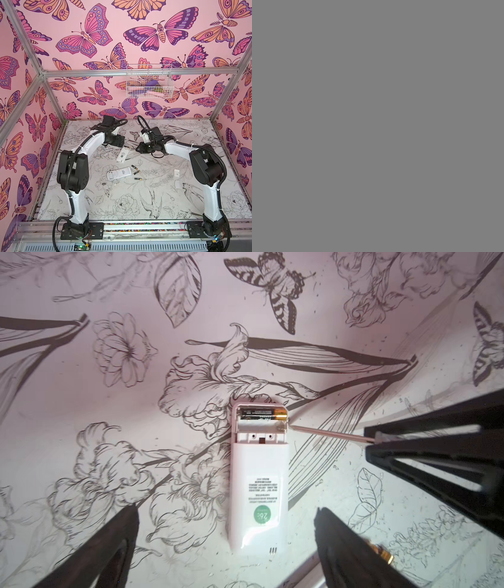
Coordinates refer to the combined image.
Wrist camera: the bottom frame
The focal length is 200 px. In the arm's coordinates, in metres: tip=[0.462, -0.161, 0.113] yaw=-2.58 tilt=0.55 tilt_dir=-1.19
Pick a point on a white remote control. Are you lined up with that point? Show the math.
White remote control: pixel (257, 477)
Where the gripper would land: (211, 468)
Gap right in the picture ≈ 0.040 m
Gap up in the picture ≈ -0.004 m
Picture right, in the arm's axes = (cos(yaw), sin(yaw)) = (cos(-2.58), sin(-2.58)) = (-0.846, -0.533)
Picture up, in the arm's axes = (-sin(yaw), cos(yaw)) = (0.533, -0.846)
Move = gap right × picture right + gap up × picture up = 0.040 × (-0.846, -0.533) + (-0.004) × (0.533, -0.846) = (-0.036, -0.018) m
Target = tip + move = (0.462, -0.161) + (-0.036, -0.018) = (0.426, -0.179) m
Distance to move = √((-0.036)² + (-0.018)²) = 0.040 m
Lined up (within 0.02 m)? 0.040 ≥ 0.02, so no
